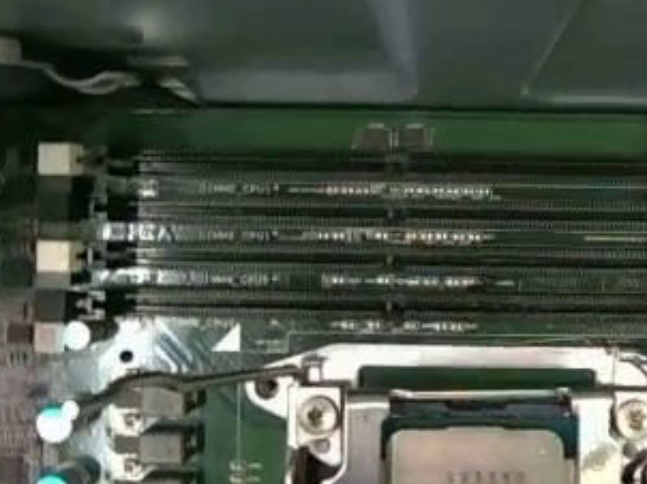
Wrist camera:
Of the spot at (61, 52) and the spot at (174, 474), the shallower in depth is the spot at (61, 52).
Looking through the camera, the spot at (166, 425) is about 196 millimeters away.
The spot at (61, 52) and the spot at (58, 219) sit about 36 millimeters from each other.
The distance from the camera to the spot at (208, 326) comes out to 198 millimeters.
